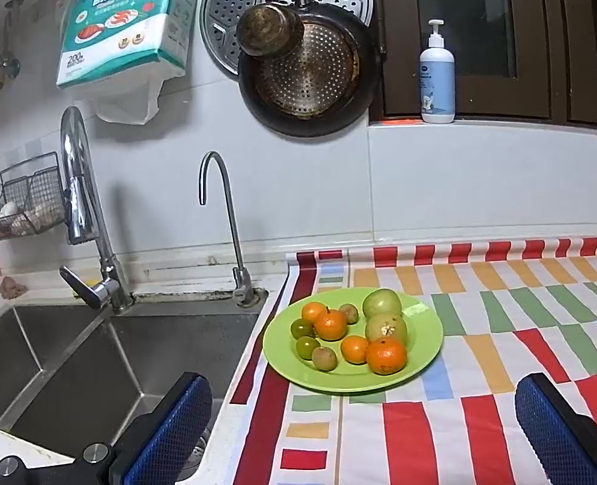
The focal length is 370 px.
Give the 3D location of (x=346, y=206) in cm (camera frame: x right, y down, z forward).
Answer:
(8.4, -6.3, 64.3)

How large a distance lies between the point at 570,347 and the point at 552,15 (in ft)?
2.09

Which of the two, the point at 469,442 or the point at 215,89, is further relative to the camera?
the point at 215,89

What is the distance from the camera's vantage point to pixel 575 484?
52 mm

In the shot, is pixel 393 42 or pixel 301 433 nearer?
pixel 301 433

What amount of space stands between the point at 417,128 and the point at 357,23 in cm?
20.5

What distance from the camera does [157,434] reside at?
79mm

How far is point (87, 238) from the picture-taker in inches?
16.73

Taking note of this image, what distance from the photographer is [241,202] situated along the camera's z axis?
2.195 ft

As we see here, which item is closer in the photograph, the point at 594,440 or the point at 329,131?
the point at 594,440

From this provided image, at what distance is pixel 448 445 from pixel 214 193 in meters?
0.56

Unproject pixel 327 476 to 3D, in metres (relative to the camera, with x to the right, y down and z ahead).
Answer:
(0.017, 0.196, 0.266)

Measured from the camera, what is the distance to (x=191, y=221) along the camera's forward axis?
0.70 meters

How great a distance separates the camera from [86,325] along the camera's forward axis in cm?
62.8

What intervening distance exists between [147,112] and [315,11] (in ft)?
1.06

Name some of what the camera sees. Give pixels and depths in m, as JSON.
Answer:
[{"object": "green plate", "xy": [425, 343], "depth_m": 0.398}, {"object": "double steel sink", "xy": [68, 361], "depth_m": 0.522}]

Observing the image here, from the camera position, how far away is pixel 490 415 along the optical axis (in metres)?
0.29

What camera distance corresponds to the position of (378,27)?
57.4 centimetres
